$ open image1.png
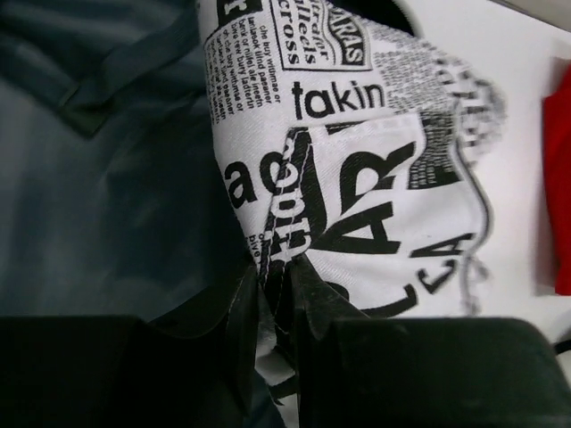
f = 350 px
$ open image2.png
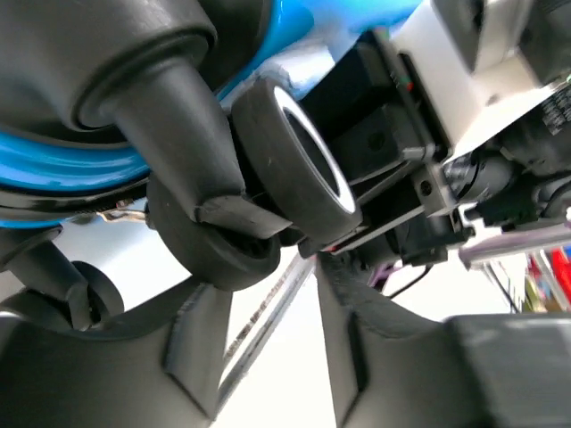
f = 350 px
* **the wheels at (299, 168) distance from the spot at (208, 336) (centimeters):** 5.2
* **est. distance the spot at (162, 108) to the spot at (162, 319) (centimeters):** 5.3
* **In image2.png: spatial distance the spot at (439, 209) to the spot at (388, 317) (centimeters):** 7.3
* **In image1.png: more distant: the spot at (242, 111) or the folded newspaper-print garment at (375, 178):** folded newspaper-print garment at (375, 178)
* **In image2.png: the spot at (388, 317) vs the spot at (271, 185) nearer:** spot at (388, 317)
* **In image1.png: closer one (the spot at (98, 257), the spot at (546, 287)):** spot at (98, 257)
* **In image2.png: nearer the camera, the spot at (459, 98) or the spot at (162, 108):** spot at (162, 108)
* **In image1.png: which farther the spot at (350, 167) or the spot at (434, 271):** spot at (434, 271)
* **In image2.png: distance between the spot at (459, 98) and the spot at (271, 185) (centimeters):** 7.7
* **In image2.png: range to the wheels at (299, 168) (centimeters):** 9.5
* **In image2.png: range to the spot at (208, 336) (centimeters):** 9.5
